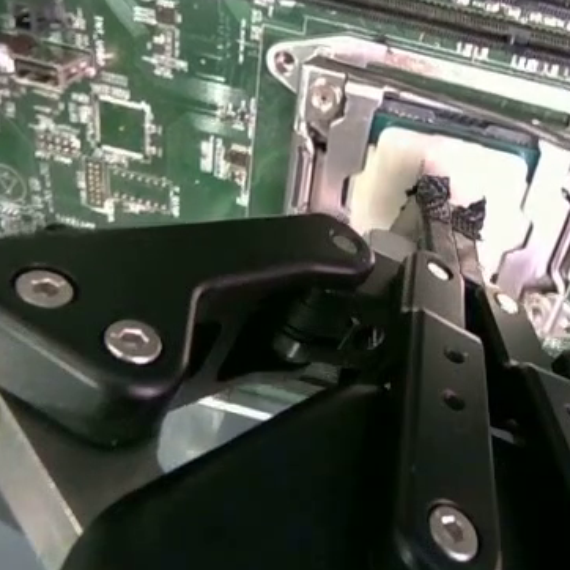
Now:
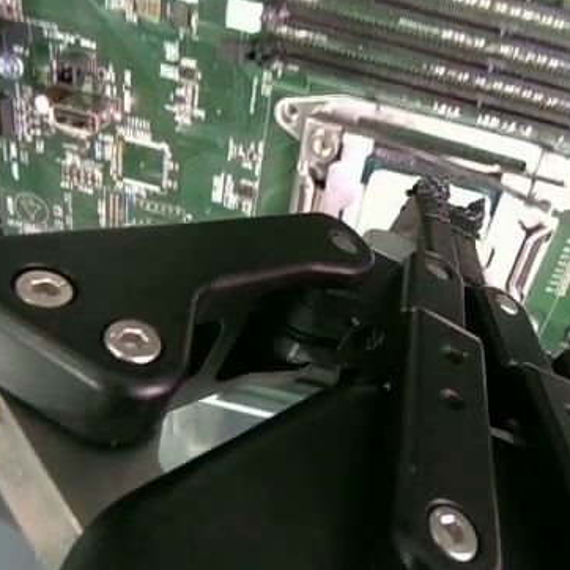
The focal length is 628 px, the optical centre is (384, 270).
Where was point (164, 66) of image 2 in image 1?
[138, 8]
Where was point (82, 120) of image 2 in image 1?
[47, 73]
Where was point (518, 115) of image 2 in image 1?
[562, 55]
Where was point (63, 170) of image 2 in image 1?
[37, 137]
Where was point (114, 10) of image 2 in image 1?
out of view
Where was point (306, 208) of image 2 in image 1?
[306, 176]
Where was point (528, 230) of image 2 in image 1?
out of view
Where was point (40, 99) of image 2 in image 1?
out of view
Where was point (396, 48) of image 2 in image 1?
out of view
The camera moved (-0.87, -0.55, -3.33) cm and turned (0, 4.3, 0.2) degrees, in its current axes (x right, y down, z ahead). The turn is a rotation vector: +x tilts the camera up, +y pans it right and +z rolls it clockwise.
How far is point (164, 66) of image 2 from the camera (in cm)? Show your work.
In image 1: (138, 8)
Lens distortion: small
With the camera's turn undone = (138, 8) rotated by (0, -4.3, -0.2) degrees = (81, 0)
Shift in x = 81 − 164 = -83 px
Pixels from centre = 81 − 384 = -303 px
Depth = (focal length × move right − pixels from centre × move ahead) / shift = (628 × (-0.87) − (-303) × (-3.33)) / (-83) = (-546.36 − 1008.99) / (-83) = -1555.35 / (-83) = 18.7 cm
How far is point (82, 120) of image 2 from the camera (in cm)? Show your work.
In image 1: (47, 73)
Lens distortion: small
With the camera's turn undone = (47, 73) rotated by (0, -4.3, -0.2) degrees = (-17, 65)
Shift in x = -17 − 82 = -99 px
Pixels from centre = -17 − 384 = -401 px
Depth = (focal length × move right − pixels from centre × move ahead) / shift = (628 × (-0.87) − (-401) × (-3.33)) / (-99) = (-546.36 − 1335.33) / (-99) = -1881.69 / (-99) = 19.0 cm
